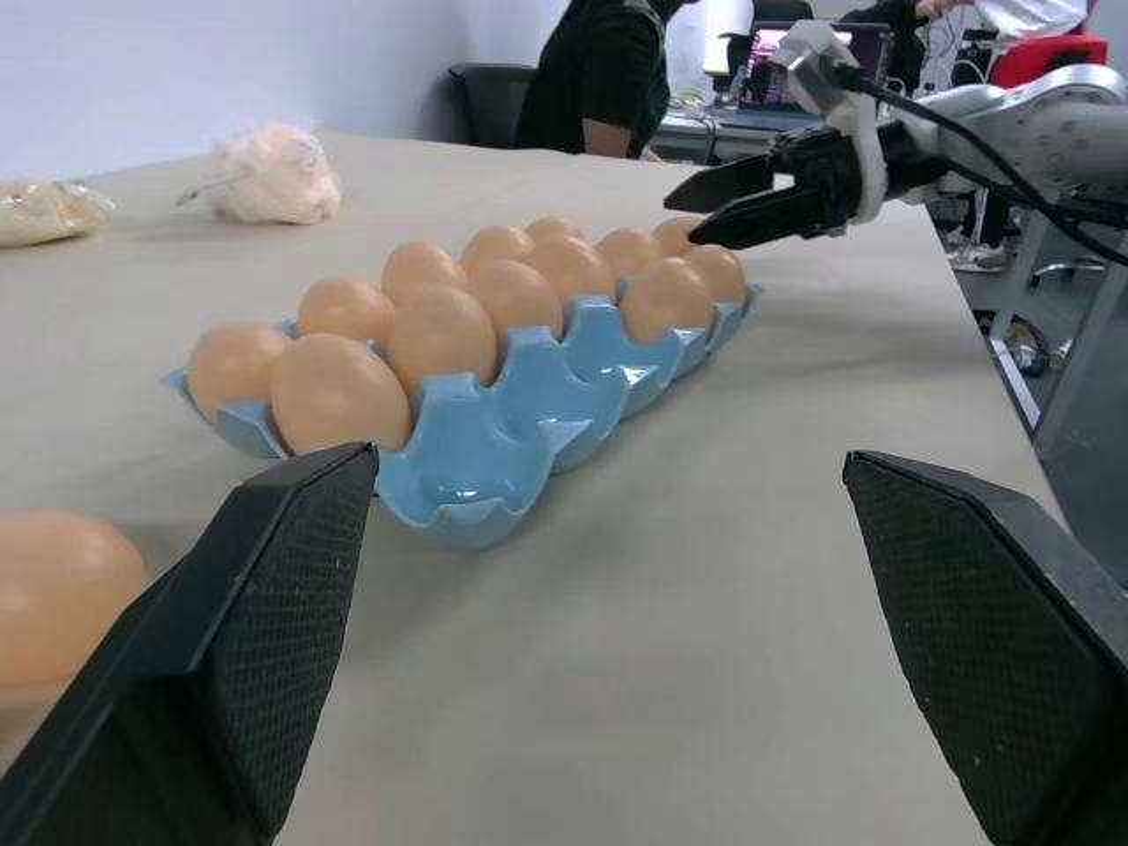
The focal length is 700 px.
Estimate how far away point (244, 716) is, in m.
0.06
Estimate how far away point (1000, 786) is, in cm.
6.8
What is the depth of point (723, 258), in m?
0.33
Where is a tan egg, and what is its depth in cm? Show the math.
Pixel: (233, 356)
Endpoints: (208, 418), (251, 323)
Span in pixels = √((251 − 208)² + (418 − 323)²) = 104 px
Actual span ≈ 3.4 cm
Depth = focal length × actual span ÷ span in pixels = 700 × 3.4 ÷ 104 = 22.9 cm
